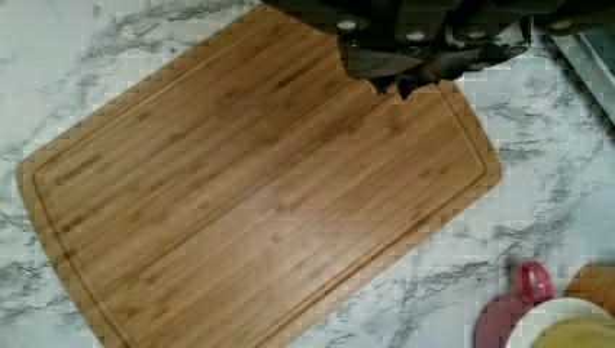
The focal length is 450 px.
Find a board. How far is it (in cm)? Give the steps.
Position in the image: (247, 186)
Opposite edges: (75, 304), (391, 96)
Size in the image = sqrt((391 - 75)^2 + (304 - 96)^2) = 378 px
Physical size: about 36.7 cm
Depth = focal length * physical size / size in the image = 450 * 36.7 / 378 = 43.7 cm
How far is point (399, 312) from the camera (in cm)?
44.8
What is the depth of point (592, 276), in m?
0.44
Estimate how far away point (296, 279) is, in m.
0.43
